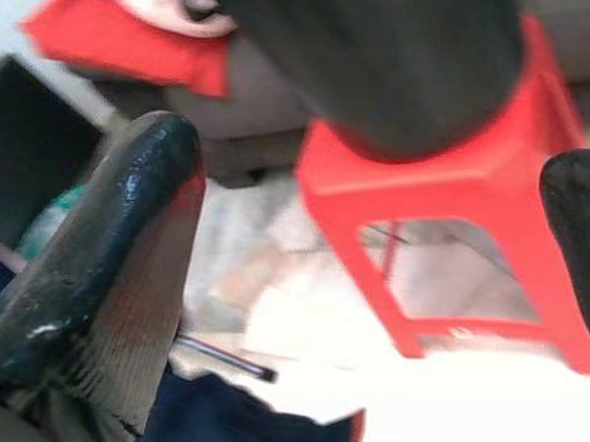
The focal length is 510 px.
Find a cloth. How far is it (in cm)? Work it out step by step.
Pixel: (80, 28)
Endpoints: (42, 7), (225, 59)
Span in the image = √((225 − 42)² + (59 − 7)²) = 190 px
True span ≈ 34.2 cm
Distance from the camera = focal length × true span / span in the image = 510 × 34.2 / 190 = 91.8 cm
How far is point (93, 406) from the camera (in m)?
0.064
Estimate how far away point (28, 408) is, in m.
0.056
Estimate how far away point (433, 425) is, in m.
0.783
